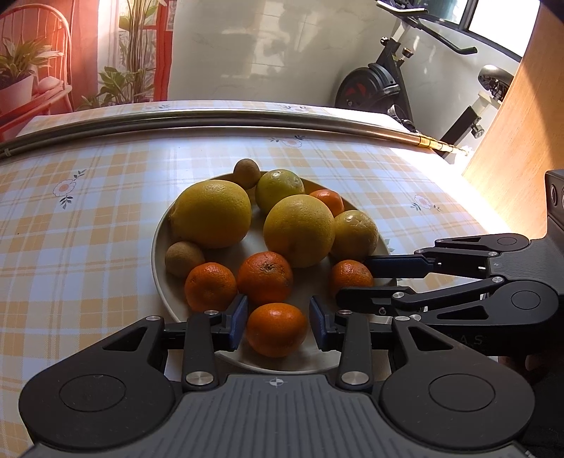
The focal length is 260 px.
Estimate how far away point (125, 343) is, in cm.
7.4
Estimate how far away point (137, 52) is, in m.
0.731
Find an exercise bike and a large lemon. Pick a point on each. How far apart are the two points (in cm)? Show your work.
Exercise bike: at (374, 88), depth ≈ 111.5 cm
Large lemon: at (210, 215), depth ≈ 18.3 cm
Gap in the image plane ≈ 92.1 cm
Depth gap = 111.5 - 18.3 = 93.2 cm
Straight-line distance = sqrt(gap in the image plane^2 + depth gap^2) = sqrt(92.1^2 + 93.2^2) = 131.0 cm
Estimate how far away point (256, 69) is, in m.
1.267
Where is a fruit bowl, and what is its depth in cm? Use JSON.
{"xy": [310, 280], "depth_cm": 21.2}
